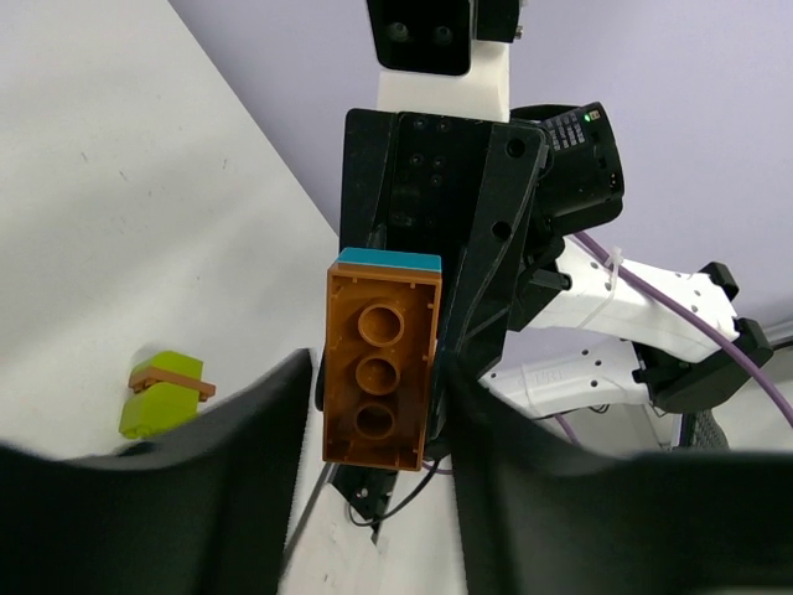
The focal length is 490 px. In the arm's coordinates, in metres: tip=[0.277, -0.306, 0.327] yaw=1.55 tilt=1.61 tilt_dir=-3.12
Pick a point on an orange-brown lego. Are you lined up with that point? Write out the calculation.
Orange-brown lego: pixel (384, 309)
Spot straight below the gripper: (375, 358)
Gap right in the picture: about -0.014 m
Gap up in the picture: about 0.003 m
Picture right, in the arm's axes = (cos(yaw), sin(yaw)) = (cos(1.55), sin(1.55)) = (0.021, 1.000)
Picture up, in the arm's axes = (-sin(yaw), cos(yaw)) = (-1.000, 0.021)
Move = gap right * picture right + gap up * picture up = -0.014 * (0.021, 1.000) + 0.003 * (-1.000, 0.021) = (-0.003, -0.014) m
Target = tip + move = (0.277, -0.306) + (-0.003, -0.014) = (0.274, -0.320) m
Length of the move = sqrt((-0.003)^2 + (-0.014)^2) = 0.014 m
Lined up (within 0.02 m)? 0.014 < 0.02, so yes
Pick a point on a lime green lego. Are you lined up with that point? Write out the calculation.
Lime green lego: pixel (166, 405)
Spot straight below the gripper: (375, 358)
Gap right in the picture: about 0.066 m, after correcting for the viewing angle (in raw pixels, the point is left of the landing spot)
Gap up in the picture: about 0.113 m, after correcting for the viewing angle (in raw pixels, the point is below the landing spot)
Picture right, in the arm's axes = (cos(yaw), sin(yaw)) = (cos(1.55), sin(1.55)) = (0.021, 1.000)
Picture up, in the arm's axes = (-sin(yaw), cos(yaw)) = (-1.000, 0.021)
Move = gap right * picture right + gap up * picture up = 0.066 * (0.021, 1.000) + 0.113 * (-1.000, 0.021) = (-0.112, 0.068) m
Target = tip + move = (0.277, -0.306) + (-0.112, 0.068) = (0.165, -0.238) m
Length of the move = sqrt((-0.112)^2 + 0.068^2) = 0.131 m
Lined up (within 0.02 m)? 0.131 >= 0.02, so no
